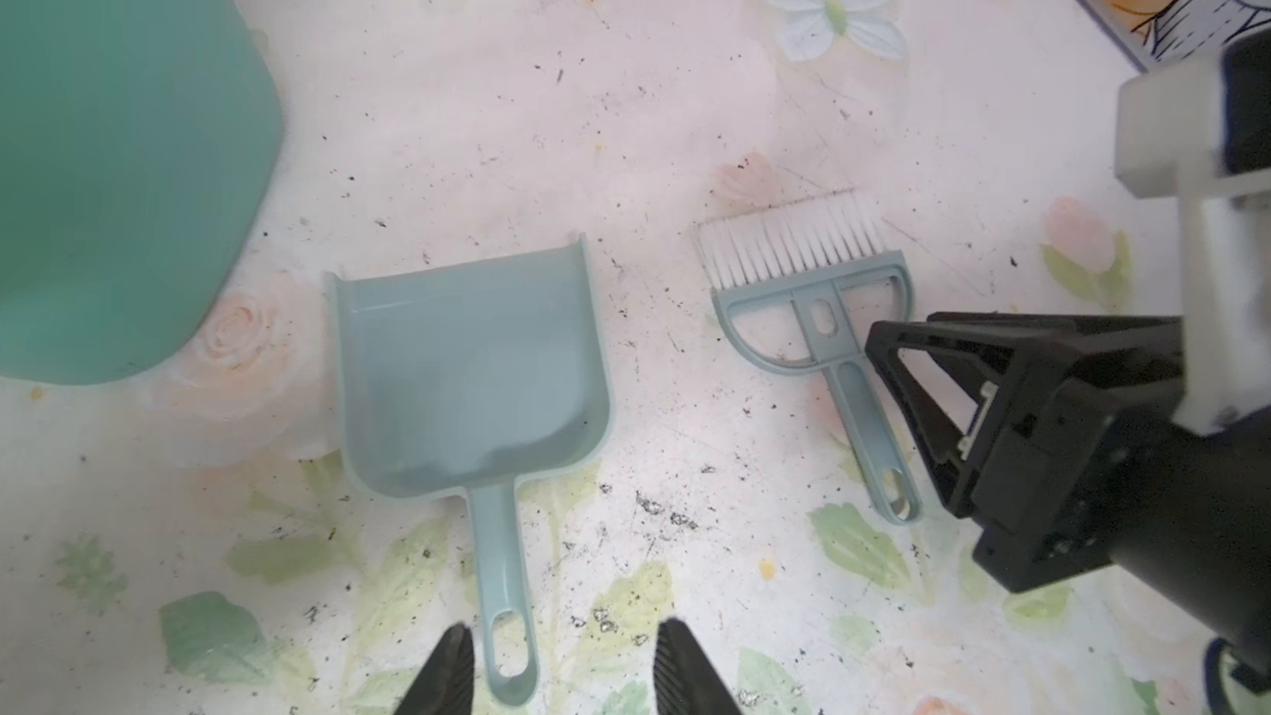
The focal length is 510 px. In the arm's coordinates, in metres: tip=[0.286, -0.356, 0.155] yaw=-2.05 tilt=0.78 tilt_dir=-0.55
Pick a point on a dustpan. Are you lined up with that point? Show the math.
Dustpan: at (473, 383)
Where the gripper would land, going straight down: (543, 591)
Error right in the image ≈ -0.035 m
Error up in the image ≈ 0.090 m
Image right, in the arm's axes = (cos(yaw), sin(yaw)) = (cos(-2.05), sin(-2.05)) = (-0.461, -0.887)
Image up, in the arm's axes = (-sin(yaw), cos(yaw)) = (0.887, -0.461)
Move = error right * image right + error up * image up = -0.035 * (-0.461, -0.887) + 0.090 * (0.887, -0.461) = (0.096, -0.010) m
Target = tip + move = (0.286, -0.356) + (0.096, -0.010) = (0.382, -0.366) m
Distance to move = sqrt(0.096^2 + (-0.010)^2) = 0.097 m
Lined up (within 0.02 m)? 0.097 >= 0.02, so no
